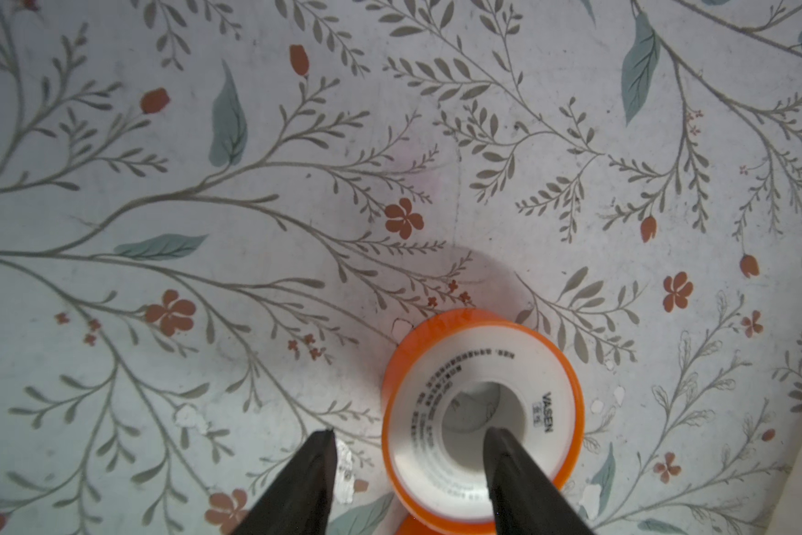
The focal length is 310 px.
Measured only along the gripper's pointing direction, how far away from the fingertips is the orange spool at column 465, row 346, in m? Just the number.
0.02
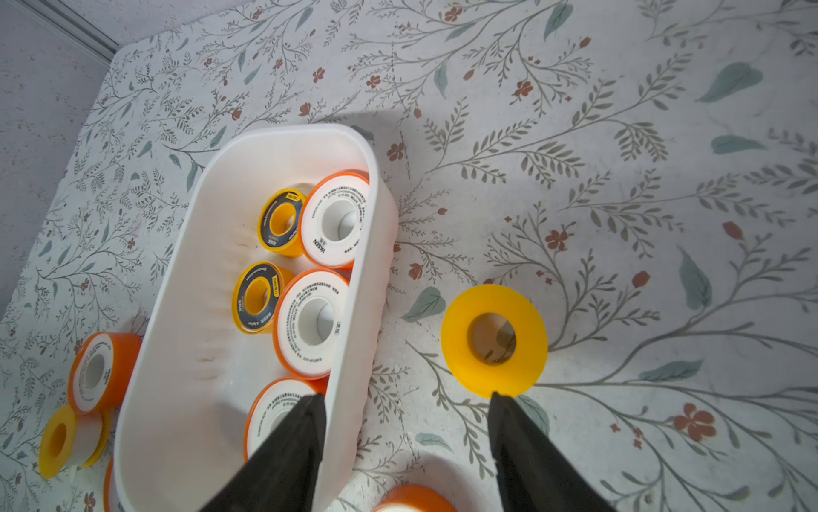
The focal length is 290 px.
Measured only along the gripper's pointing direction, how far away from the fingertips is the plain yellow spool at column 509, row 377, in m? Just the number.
0.05
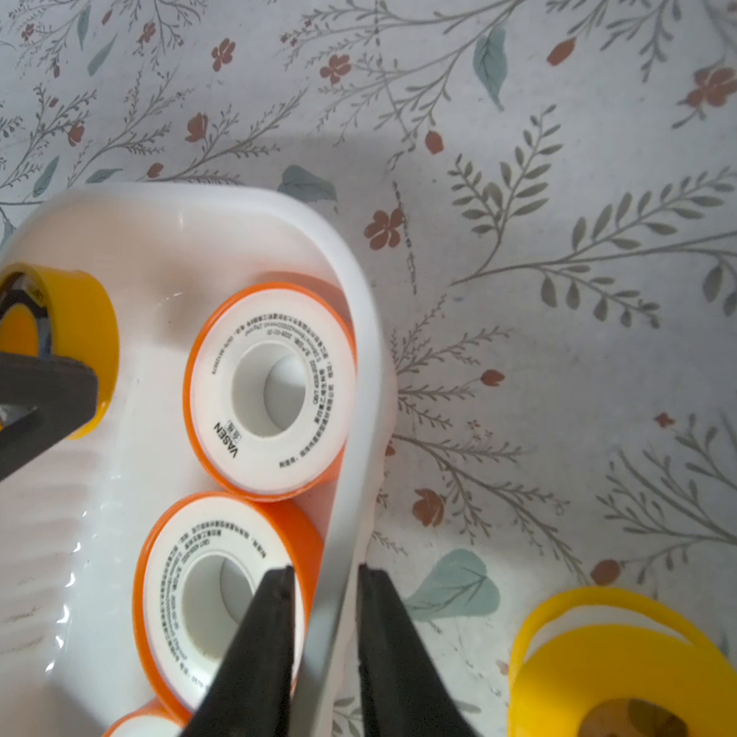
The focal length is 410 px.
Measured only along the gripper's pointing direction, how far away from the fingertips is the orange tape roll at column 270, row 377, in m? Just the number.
0.08
